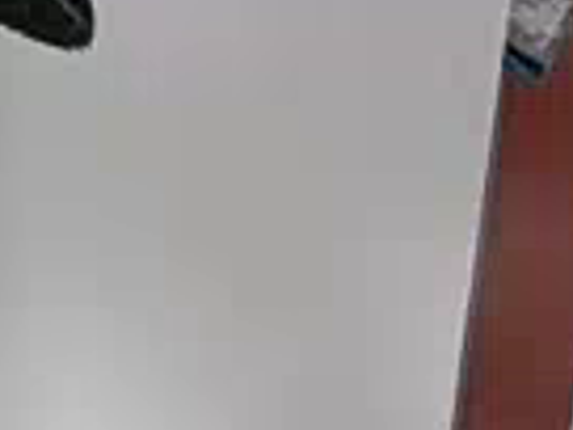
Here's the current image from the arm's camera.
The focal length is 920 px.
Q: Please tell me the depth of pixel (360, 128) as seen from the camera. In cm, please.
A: 46.1 cm
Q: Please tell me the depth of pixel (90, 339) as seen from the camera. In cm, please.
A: 36.2 cm
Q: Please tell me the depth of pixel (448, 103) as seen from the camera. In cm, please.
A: 51.9 cm
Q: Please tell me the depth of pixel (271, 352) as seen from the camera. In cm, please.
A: 44.4 cm
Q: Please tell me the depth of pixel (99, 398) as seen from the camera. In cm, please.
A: 37.1 cm
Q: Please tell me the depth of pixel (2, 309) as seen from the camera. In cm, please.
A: 33.1 cm
